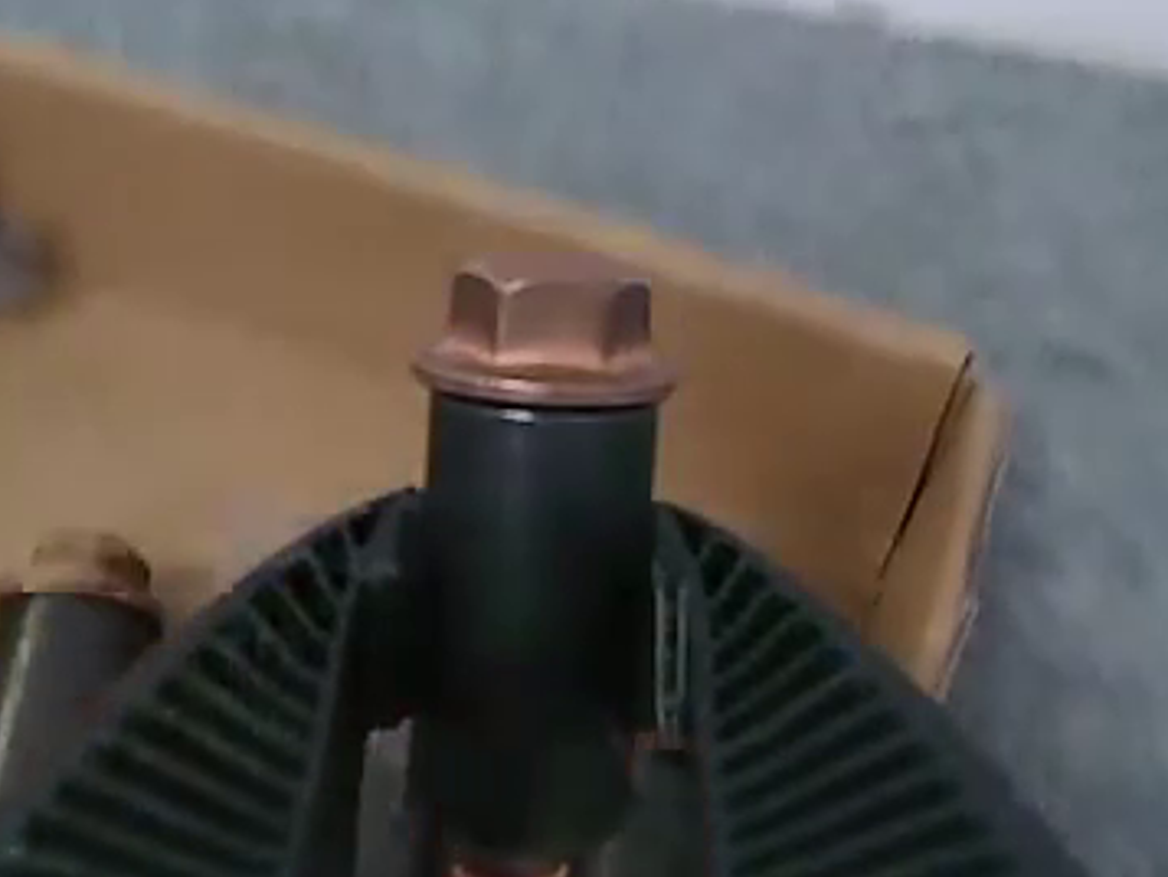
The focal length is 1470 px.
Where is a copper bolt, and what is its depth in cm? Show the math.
Position in the image: (544, 325)
Edge pixels: (446, 328), (649, 328)
Size in pixels = 649 − 446 = 203 px
True size ≈ 1.6 cm
Depth = focal length × true size ÷ size in pixels = 1470 × 1.6 ÷ 203 = 11.6 cm
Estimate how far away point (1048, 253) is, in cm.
28.0
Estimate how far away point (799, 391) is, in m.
0.204
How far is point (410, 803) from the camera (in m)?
0.115
